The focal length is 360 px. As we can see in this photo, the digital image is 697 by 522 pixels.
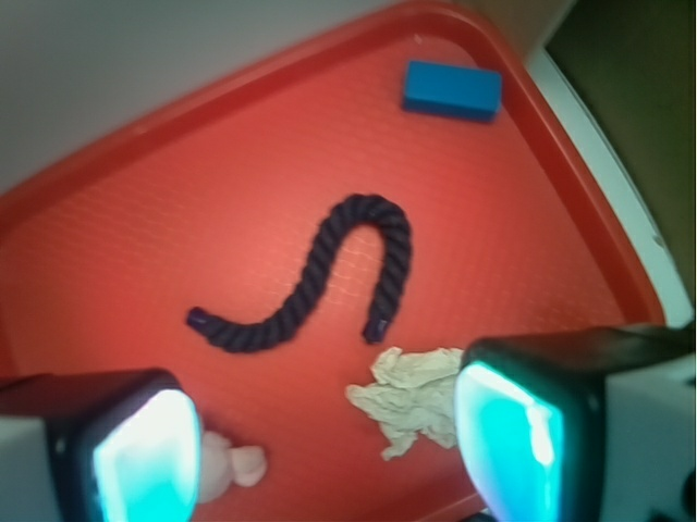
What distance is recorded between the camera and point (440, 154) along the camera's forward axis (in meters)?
0.230

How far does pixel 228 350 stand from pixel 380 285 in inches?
3.89

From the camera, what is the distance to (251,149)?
0.235 metres

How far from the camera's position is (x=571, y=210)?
0.219m

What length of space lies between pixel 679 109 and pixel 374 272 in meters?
0.197

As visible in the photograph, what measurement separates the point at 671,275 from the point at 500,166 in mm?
138

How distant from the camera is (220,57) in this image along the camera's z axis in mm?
225

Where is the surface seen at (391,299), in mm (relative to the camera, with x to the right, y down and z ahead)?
(35, 20, 210)

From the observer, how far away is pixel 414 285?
0.219 meters

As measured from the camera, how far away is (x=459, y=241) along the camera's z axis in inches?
8.73

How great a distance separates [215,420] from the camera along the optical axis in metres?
0.213

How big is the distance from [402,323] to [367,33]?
0.630ft

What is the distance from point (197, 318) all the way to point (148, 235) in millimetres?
65

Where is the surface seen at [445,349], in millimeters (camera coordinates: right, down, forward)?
(66, 48, 206)

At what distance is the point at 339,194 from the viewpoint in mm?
228

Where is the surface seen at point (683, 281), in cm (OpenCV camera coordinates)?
(23.7, 1.0, 21.8)

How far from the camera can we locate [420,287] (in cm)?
21.9

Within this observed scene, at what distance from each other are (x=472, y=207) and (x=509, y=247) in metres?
0.034
